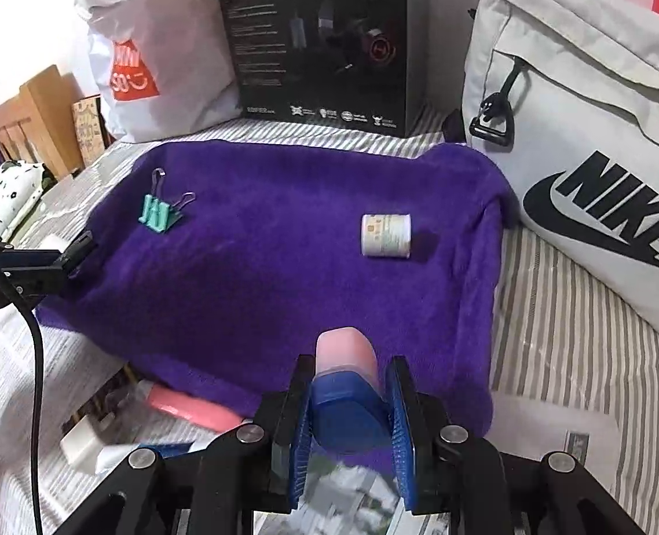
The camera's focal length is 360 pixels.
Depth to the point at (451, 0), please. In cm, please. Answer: Approximately 28.4 centimeters
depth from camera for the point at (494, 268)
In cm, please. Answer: Approximately 19.4 centimeters
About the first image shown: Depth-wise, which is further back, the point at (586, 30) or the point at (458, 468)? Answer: The point at (586, 30)
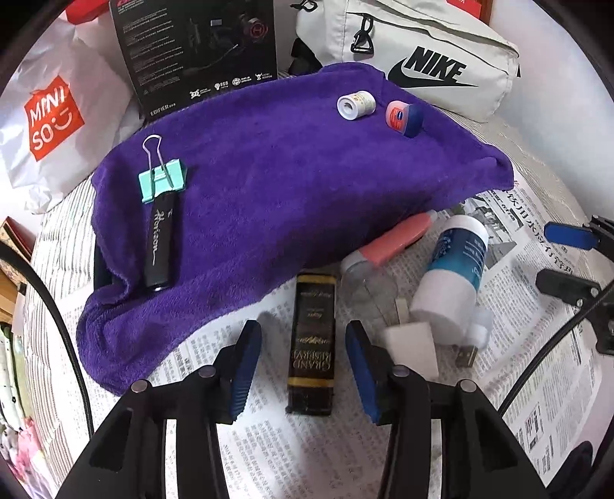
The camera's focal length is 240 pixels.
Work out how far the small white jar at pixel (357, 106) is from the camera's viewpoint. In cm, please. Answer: Approximately 19.4 centimeters
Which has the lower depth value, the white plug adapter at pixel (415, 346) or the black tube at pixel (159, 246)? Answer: The white plug adapter
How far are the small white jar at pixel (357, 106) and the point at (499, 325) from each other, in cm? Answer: Approximately 23.2 centimeters
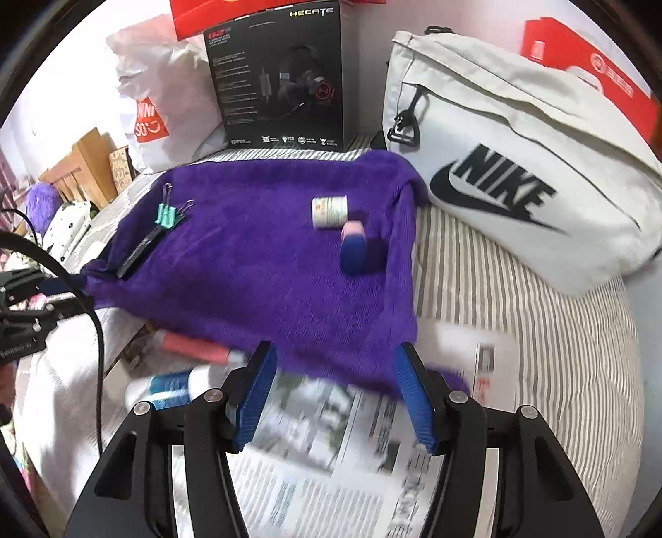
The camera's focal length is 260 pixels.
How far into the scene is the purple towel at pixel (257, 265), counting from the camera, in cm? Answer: Approximately 21.9 centimeters
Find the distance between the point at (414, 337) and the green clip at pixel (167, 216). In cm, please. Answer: Approximately 29.9 centimeters
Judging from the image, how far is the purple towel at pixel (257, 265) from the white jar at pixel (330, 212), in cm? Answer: Approximately 8.1 centimeters
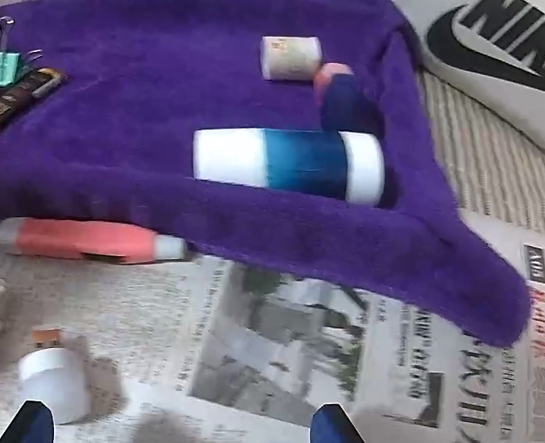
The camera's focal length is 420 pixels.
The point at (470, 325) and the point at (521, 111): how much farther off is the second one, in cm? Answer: Approximately 9.3 centimeters
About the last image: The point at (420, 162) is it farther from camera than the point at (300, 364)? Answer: Yes
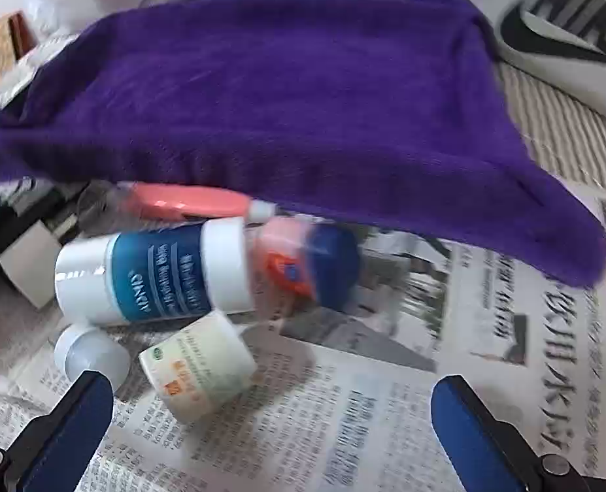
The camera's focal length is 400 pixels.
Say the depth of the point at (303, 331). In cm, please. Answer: Approximately 15.0 centimeters
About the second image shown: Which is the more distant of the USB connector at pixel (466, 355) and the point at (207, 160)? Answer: The point at (207, 160)
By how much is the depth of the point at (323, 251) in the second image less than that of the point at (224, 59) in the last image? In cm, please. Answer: 16.4 centimeters
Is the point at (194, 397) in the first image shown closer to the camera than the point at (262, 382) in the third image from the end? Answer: No
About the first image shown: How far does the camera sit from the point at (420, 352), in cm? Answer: Approximately 19.8 centimeters
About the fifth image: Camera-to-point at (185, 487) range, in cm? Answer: Approximately 11.1 centimeters
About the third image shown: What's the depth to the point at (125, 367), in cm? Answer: Approximately 15.4 centimeters
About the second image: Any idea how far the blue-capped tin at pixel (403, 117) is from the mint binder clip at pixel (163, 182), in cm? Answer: Approximately 23.1 centimeters
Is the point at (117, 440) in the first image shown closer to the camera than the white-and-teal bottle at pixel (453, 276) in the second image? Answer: No
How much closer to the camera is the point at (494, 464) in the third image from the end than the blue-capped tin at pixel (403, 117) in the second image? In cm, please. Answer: 7.1 centimeters
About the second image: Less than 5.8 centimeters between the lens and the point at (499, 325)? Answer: No
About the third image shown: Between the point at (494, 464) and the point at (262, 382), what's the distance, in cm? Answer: Approximately 16.0 centimeters
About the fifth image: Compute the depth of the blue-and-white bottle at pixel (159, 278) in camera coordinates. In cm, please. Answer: Approximately 13.2 centimeters
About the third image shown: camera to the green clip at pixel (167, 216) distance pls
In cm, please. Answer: Approximately 25.6 centimeters
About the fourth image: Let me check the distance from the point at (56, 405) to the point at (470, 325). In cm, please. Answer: Approximately 16.6 centimeters
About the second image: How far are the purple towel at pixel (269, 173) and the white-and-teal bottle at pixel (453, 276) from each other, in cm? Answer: Approximately 14.8 centimeters
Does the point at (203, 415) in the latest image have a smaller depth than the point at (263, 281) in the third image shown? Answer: Yes
